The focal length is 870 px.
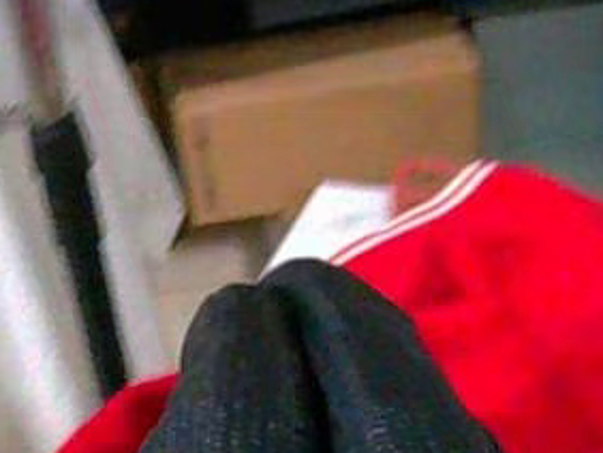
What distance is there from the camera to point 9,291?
1.850 feet

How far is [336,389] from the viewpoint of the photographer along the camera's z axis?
0.228 ft

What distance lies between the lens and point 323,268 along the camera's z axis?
9.4cm

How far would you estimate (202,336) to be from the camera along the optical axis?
0.265 feet

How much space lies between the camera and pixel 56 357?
0.588 metres

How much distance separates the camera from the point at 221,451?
6.5cm

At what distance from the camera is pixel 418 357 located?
0.075 meters

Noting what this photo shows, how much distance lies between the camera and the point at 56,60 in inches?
17.42

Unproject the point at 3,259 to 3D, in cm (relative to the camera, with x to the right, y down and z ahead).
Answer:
(-19.8, 2.2, 55.6)

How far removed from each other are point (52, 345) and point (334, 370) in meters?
0.538

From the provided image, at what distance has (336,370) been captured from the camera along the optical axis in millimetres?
71

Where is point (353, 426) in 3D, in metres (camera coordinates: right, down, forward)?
(0.004, 0.015, 0.066)

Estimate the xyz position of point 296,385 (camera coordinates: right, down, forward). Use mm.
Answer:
(-1, 13, 71)
